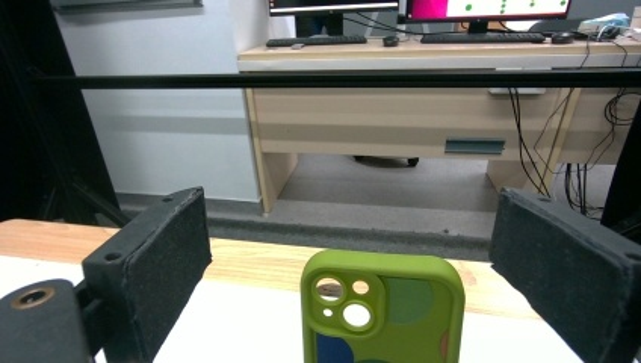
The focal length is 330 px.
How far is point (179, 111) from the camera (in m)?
1.423
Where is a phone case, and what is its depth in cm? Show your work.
Pixel: (383, 298)
Endpoints: (301, 306), (463, 306)
Size in the image = 463 - 301 = 162 px
True size ~ 7.5 cm
Depth = focal length * true size / size in the image = 330 * 7.5 / 162 = 15.3 cm
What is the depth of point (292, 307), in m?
0.325
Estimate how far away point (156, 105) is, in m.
1.431
